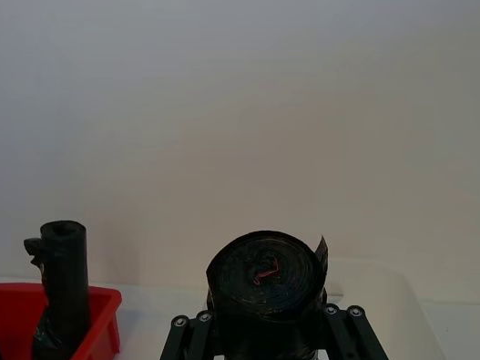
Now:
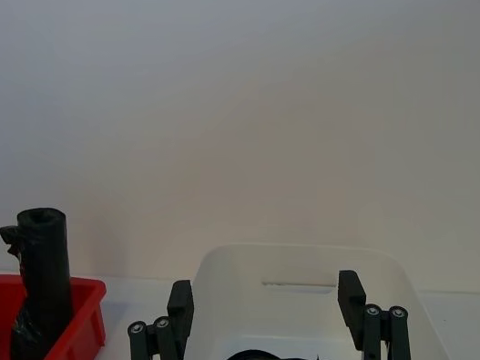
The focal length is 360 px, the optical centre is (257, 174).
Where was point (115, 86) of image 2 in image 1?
[130, 102]
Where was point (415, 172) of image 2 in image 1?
[419, 185]
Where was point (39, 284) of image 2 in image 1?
[60, 294]
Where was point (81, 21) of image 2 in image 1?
[99, 42]
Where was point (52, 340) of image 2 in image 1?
[71, 347]
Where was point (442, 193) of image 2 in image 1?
[445, 206]
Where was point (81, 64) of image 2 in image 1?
[98, 82]
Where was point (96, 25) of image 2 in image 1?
[113, 46]
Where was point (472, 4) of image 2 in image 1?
[473, 26]
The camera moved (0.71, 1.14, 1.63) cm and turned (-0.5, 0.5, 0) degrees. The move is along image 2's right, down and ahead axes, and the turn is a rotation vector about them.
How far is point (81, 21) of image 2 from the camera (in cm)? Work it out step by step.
Match in image 1: (99, 42)
Lens distortion: small
With the camera's turn undone = (99, 42) rotated by (0.5, -0.5, 0) degrees = (95, 38)
Disparity in y = 38 - 21 = 17 px
Pixels from centre = 38 - 174 = -136 px
Depth = (focal length · move down - pixels from centre · move ahead) / disparity = (360 · 1.14 - (-136) · 1.63) / 17 = (410.4 - (-221.68)) / 17 = 632.08 / 17 = 37.2 cm
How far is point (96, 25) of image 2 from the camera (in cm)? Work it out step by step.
Match in image 1: (113, 46)
Lens distortion: small
With the camera's turn undone = (113, 46) rotated by (0.5, -0.5, 0) degrees = (109, 42)
Disparity in y = 42 - 25 = 17 px
Pixels from centre = 42 - 174 = -132 px
Depth = (focal length · move down - pixels from centre · move ahead) / disparity = (360 · 1.14 - (-132) · 1.63) / 17 = (410.4 - (-215.16)) / 17 = 625.56 / 17 = 36.8 cm
